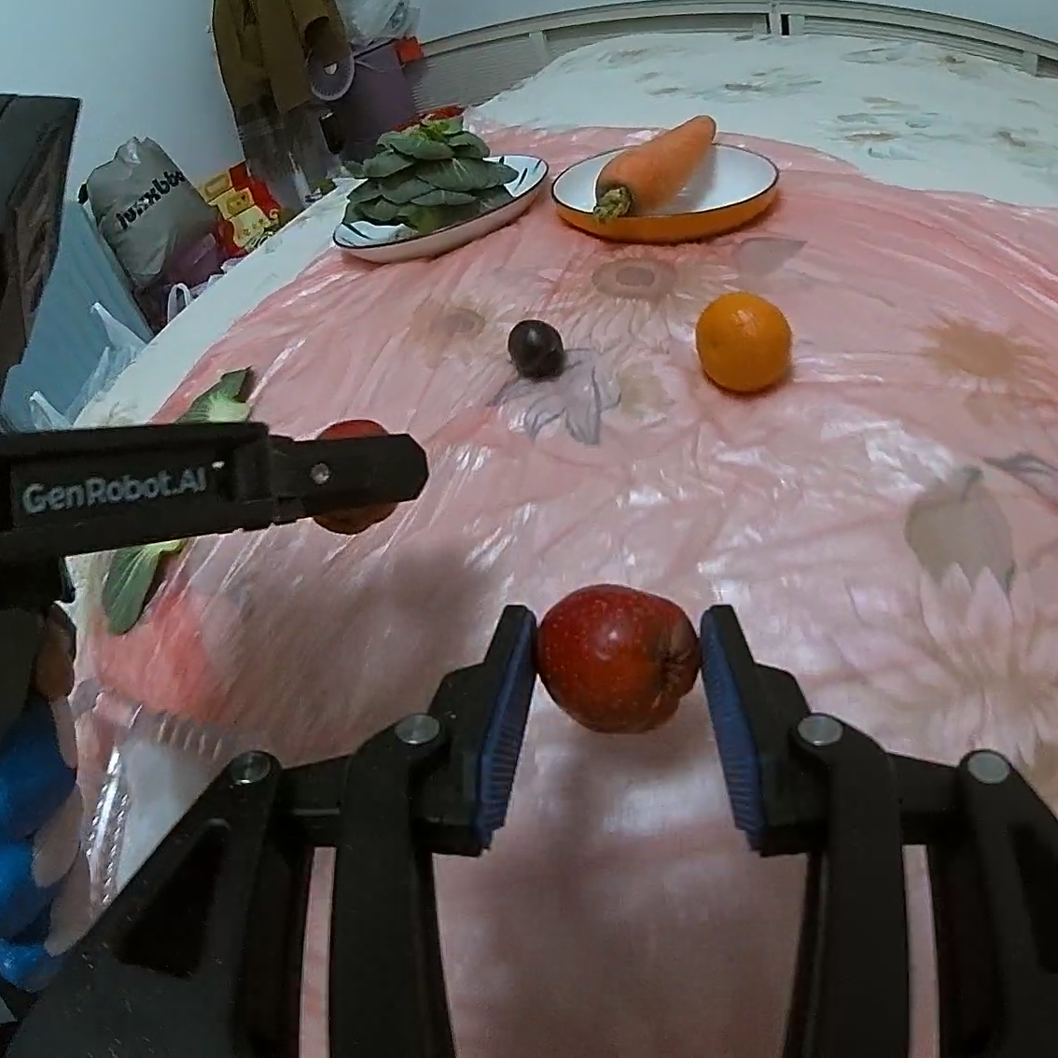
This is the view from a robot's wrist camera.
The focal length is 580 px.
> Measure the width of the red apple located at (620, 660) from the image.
0.031 m
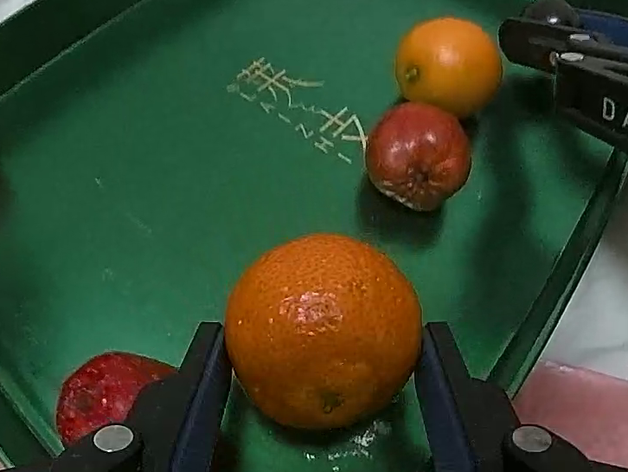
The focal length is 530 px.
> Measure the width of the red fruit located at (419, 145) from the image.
0.032 m
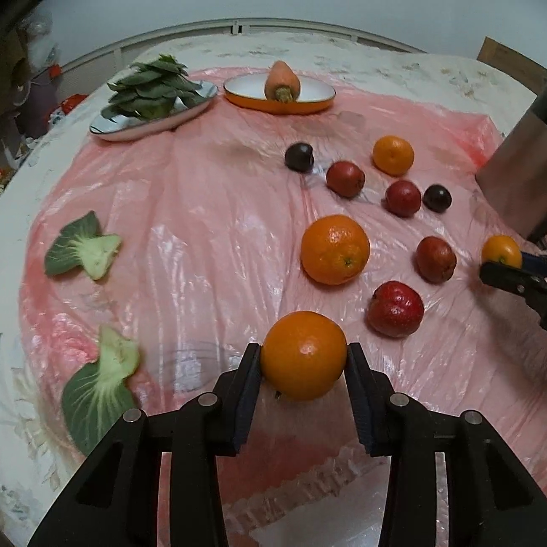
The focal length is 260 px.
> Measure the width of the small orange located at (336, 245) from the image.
0.044 m
